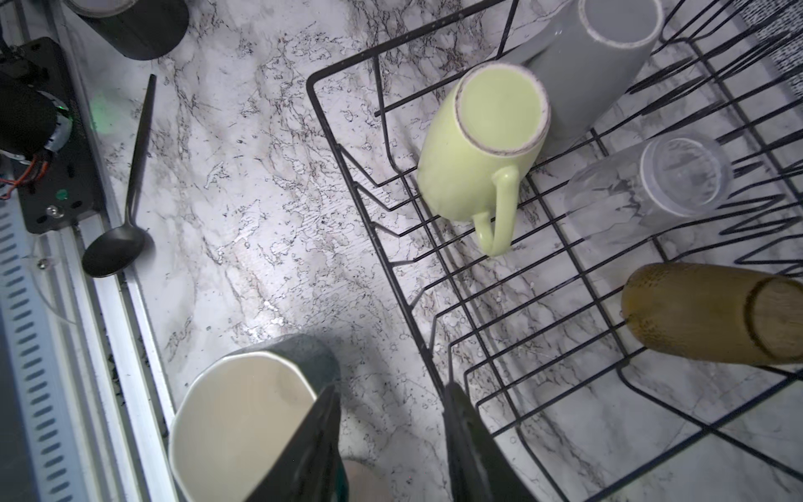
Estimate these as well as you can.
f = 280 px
**Question:** So if the pale yellow-green mug at 489,128 were to go to where the grey mug at 586,55 is, what's that move in the camera's left/right, up/down and forward/back? Measure in cm. Use signs: + is left and up and forward. Answer in JSON.
**Answer:** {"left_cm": -6.9, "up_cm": 5.0, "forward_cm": 1.6}

**Question:** Image-space vertical direction needed to move the pale yellow-green mug at 489,128 onto the dish rack at 478,342: up or down? Answer in JSON.
**Answer:** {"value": "down"}

**Question:** So in this frame, is the dish rack at 478,342 off to the left or the right of the gripper? Answer in JSON.
**Answer:** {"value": "right"}

**Question:** Camera-relative depth: does the pale yellow-green mug at 489,128 move closer or farther to get to the dish rack at 478,342? Answer in JSON.
**Answer:** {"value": "farther"}

